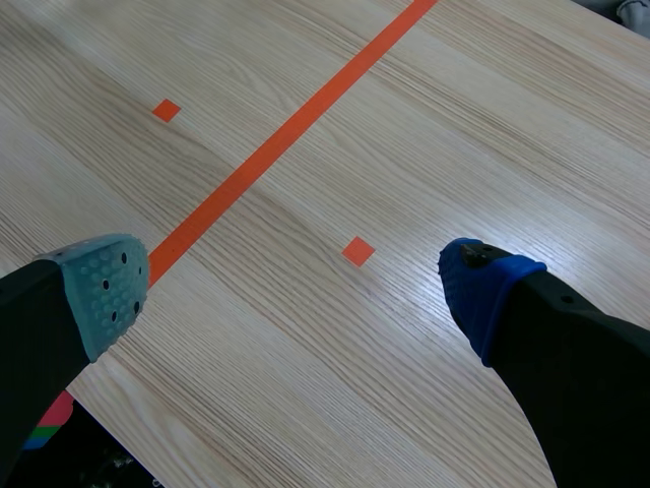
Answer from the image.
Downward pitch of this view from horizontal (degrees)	69 degrees
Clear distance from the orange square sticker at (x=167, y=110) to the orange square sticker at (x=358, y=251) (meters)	0.20 meters
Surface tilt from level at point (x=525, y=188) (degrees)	0 degrees
